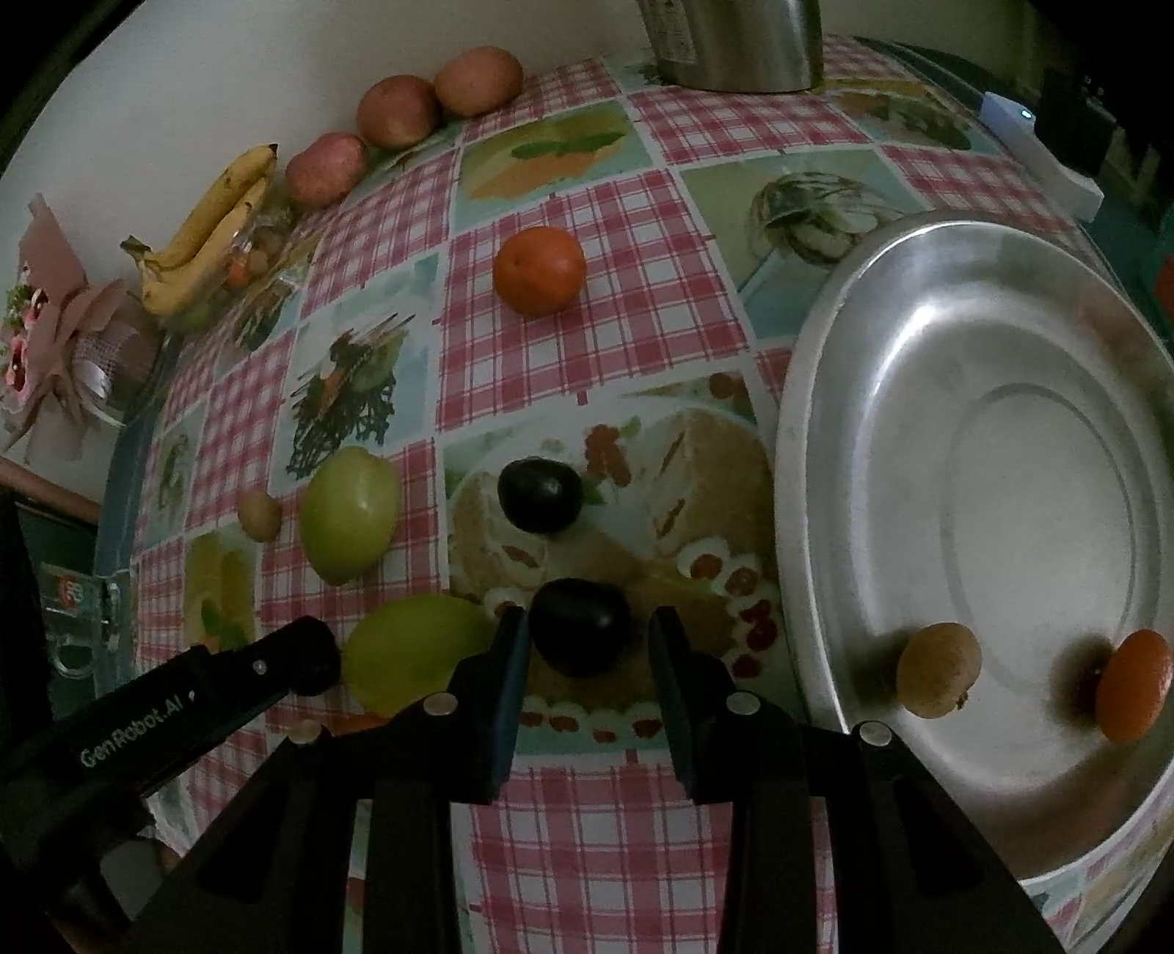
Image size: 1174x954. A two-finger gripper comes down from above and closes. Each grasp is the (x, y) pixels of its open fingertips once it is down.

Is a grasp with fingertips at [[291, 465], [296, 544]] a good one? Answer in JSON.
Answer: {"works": false, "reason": "misses"}

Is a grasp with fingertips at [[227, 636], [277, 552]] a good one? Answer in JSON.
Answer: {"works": false, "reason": "misses"}

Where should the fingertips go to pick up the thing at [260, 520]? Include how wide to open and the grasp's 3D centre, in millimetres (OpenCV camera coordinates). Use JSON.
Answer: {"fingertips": [[241, 567], [300, 465]], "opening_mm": 70, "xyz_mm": [-163, 8, 189]}

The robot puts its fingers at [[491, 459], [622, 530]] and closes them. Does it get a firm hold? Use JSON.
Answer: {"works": true}

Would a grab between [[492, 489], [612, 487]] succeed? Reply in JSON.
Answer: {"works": true}

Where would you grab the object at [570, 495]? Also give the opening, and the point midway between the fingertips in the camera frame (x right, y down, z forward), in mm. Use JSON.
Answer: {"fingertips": [[495, 472], [605, 535]], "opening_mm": 46, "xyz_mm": [-13, -1, 144]}

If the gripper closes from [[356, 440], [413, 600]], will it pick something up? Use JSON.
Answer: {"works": true}

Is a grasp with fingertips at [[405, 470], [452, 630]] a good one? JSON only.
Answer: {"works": false, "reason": "finger_hits_object"}

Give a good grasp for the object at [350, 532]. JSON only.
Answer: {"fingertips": [[310, 579], [426, 443]]}

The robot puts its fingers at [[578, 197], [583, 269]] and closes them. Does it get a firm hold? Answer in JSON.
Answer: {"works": false, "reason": "finger_hits_object"}

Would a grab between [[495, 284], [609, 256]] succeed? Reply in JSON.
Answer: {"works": true}

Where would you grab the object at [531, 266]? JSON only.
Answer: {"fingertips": [[484, 322], [613, 252]]}

